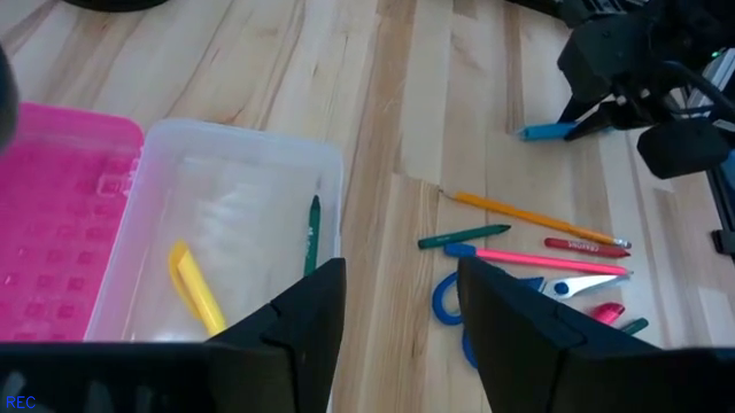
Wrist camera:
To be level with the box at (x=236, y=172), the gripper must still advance 17.8cm.
